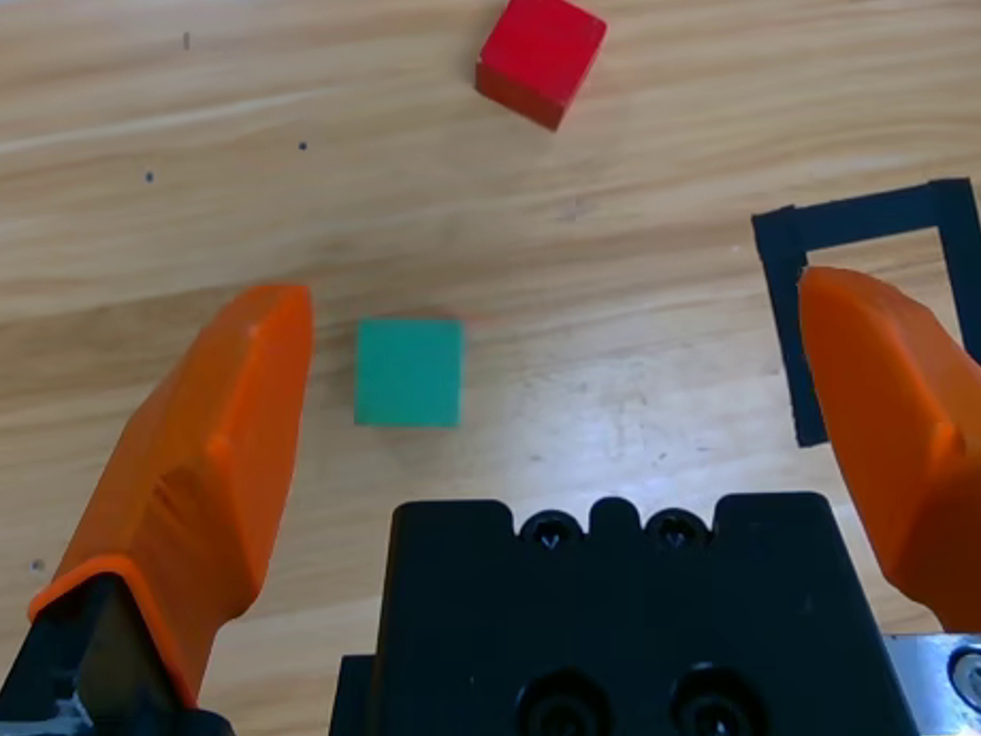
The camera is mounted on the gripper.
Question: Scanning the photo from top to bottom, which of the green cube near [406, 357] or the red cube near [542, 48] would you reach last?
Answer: the green cube

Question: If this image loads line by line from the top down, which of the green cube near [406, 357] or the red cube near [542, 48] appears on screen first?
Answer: the red cube

